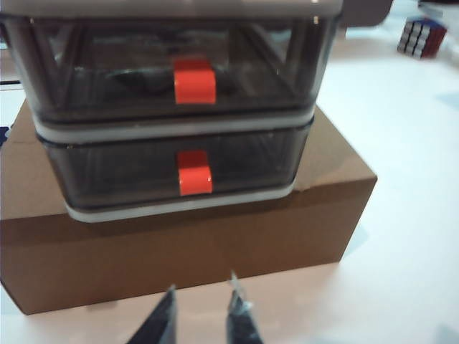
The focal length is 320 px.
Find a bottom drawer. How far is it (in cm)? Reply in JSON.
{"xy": [123, 175], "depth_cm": 16.7}
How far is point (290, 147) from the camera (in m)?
0.18
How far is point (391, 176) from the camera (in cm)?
37.2
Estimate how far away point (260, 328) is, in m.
0.23
